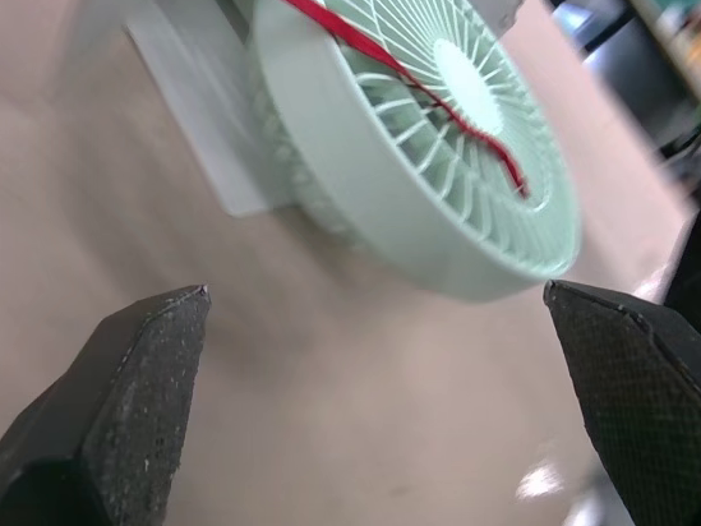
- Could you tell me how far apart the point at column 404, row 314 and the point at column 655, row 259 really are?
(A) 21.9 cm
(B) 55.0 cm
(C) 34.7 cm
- C
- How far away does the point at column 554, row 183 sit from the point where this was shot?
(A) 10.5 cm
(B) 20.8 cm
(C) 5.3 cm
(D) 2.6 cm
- B
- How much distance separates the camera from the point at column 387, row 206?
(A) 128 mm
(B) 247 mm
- A
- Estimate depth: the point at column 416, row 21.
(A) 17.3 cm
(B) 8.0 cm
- A
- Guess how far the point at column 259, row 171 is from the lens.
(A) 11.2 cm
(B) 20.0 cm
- B
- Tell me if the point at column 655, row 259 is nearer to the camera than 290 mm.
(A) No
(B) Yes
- A
